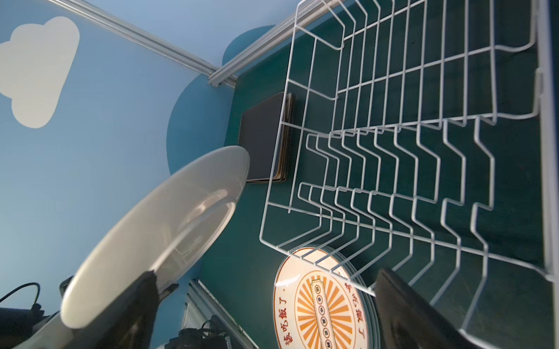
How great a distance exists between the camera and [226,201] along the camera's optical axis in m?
0.23

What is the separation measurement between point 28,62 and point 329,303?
92.0cm

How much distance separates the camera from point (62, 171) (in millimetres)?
634

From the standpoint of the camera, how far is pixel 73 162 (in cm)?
64.9

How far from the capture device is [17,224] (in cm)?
58.6

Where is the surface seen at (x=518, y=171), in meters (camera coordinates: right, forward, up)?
(0.261, 0.283, 0.005)

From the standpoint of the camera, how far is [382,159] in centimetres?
39.3

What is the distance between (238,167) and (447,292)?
0.29m

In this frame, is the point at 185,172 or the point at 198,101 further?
the point at 198,101

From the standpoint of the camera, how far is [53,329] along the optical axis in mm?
191

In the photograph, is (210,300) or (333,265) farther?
(210,300)

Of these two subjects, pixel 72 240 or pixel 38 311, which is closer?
pixel 38 311

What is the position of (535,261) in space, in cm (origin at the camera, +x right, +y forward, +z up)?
(25.4, 27.0, -8.0)

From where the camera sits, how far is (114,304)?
0.08m

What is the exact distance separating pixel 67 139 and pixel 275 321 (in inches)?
28.36

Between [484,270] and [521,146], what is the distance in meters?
0.14

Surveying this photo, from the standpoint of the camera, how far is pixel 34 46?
569 mm
